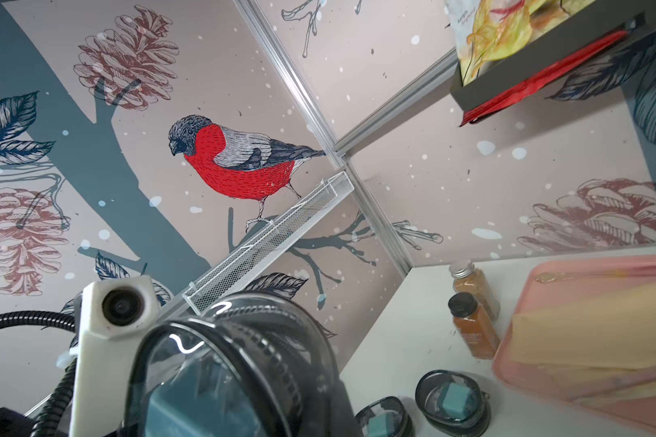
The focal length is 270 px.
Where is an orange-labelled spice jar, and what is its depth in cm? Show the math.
Location: (472, 322)
Edges: (461, 333), (489, 317)
Apparent span = √((489 − 461)² + (333 − 317)²) = 32 px
Physical span ≈ 5.0 cm
Distance from the camera = focal length × physical span / apparent span = 270 × 5.0 / 32 = 42.2 cm
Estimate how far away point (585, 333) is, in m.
0.39
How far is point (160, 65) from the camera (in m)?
0.60
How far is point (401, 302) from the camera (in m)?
0.75
